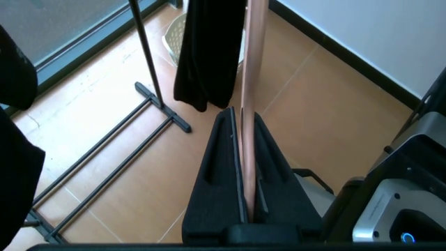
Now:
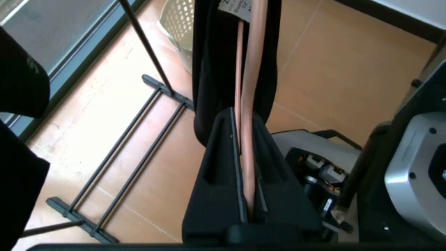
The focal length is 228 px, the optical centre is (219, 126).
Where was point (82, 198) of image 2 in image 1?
[45, 197]
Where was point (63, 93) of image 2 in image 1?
[49, 84]
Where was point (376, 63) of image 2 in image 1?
[356, 113]
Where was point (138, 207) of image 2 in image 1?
[103, 215]
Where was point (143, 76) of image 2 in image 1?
[136, 83]
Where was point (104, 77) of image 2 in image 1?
[96, 77]
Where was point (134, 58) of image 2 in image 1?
[130, 64]
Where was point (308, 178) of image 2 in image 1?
hidden
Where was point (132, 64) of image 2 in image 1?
[127, 69]
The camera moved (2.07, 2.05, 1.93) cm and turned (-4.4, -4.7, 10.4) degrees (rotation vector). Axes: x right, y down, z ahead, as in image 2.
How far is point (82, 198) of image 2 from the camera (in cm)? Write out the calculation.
In image 1: (45, 197)
Lens distortion: small
Without the rotation = (45, 197) rotated by (4.4, 4.7, -10.4) degrees = (89, 201)
Disparity in x = 89 - 82 = 7 px, too small to triangulate
Depth ≈ 109.5 cm
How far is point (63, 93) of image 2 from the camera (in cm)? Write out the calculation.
In image 1: (49, 84)
Lens distortion: small
Without the rotation = (49, 84) rotated by (4.4, 4.7, -10.4) degrees = (69, 97)
Disparity in x = 69 - 63 = 6 px, too small to triangulate
Depth ≈ 125.3 cm
